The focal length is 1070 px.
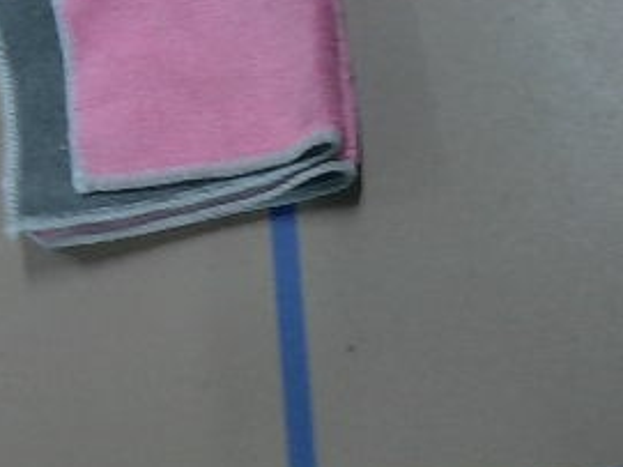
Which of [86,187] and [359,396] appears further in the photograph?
[86,187]

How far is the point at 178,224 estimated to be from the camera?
39.4 cm

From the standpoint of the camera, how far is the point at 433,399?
351mm

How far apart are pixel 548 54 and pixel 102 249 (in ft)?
0.583

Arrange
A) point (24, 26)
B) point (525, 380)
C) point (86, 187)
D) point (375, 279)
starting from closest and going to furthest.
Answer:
point (525, 380) < point (375, 279) < point (86, 187) < point (24, 26)

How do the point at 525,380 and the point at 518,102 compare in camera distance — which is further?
the point at 518,102

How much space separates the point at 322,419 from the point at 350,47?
0.139 meters

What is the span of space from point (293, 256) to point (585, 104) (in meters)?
0.115

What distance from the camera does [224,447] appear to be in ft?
1.209

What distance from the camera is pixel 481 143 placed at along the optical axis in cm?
37.5

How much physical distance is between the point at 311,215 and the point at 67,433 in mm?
118

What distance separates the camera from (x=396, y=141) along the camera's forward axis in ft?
1.263

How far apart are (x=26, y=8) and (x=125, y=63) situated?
1.97 inches

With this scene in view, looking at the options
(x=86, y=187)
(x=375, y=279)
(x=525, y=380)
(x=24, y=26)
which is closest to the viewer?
(x=525, y=380)

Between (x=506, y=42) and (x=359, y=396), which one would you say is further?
(x=506, y=42)

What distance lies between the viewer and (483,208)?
14.43 inches

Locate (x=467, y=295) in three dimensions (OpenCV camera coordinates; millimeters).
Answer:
(53, 21, 358)

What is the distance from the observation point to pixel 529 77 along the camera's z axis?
0.377 m

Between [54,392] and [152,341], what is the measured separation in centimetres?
4.2

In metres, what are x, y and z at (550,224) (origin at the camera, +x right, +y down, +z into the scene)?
(0.081, -0.003, 0.357)

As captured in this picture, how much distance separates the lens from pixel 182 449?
1.223 feet

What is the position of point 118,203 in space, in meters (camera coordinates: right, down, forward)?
(-0.069, -0.010, 0.397)

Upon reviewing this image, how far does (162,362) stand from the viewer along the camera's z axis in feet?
1.266
